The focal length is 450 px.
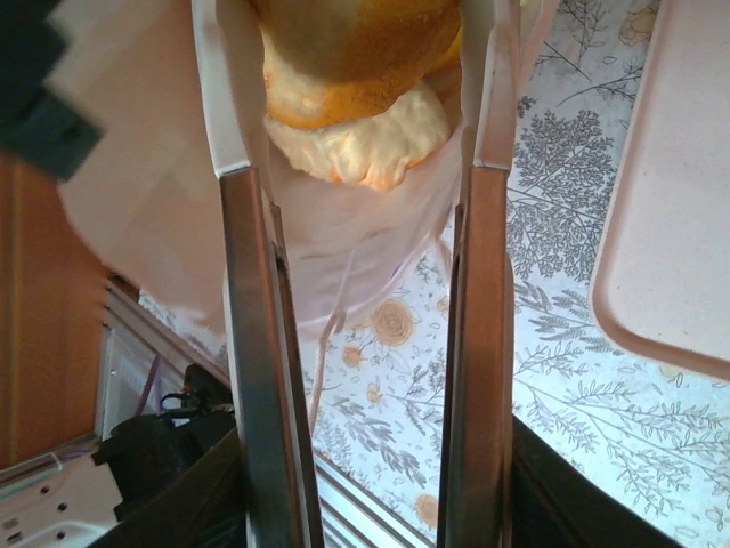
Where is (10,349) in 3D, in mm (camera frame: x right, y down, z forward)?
(-464, 93, 572)

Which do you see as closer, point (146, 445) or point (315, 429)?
point (146, 445)

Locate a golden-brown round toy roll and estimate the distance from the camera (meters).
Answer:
[354, 69], 0.119 meters

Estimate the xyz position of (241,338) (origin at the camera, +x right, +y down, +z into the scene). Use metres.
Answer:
(-0.022, 0.011, 0.079)

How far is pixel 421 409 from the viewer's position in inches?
14.07

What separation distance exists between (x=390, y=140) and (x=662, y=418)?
0.23 m

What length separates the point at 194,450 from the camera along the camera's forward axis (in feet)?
1.35

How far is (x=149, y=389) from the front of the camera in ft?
1.98

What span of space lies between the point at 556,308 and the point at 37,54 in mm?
285

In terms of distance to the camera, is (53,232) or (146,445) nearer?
(146,445)

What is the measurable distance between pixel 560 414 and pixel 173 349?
45.8 centimetres

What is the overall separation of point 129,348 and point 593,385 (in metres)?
0.59

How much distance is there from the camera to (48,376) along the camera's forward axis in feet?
2.06

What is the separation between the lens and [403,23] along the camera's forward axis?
11.1cm

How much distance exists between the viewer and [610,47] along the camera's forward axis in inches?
9.93

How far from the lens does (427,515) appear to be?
36.7cm

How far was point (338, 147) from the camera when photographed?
187 millimetres

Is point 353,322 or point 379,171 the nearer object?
point 379,171
